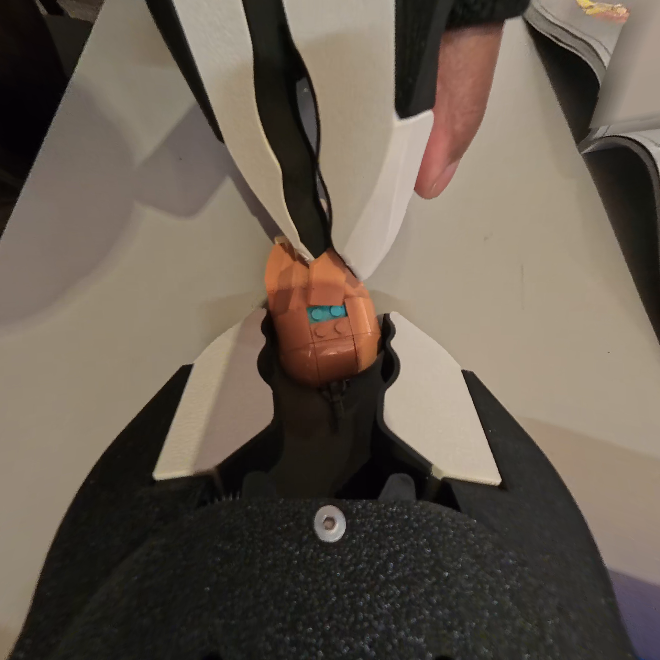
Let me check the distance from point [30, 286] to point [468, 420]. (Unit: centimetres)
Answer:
21.7 centimeters
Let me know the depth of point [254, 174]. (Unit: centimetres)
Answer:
9.3 centimeters
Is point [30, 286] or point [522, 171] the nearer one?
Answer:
Point [30, 286]
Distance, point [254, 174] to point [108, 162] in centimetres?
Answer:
13.8 centimeters
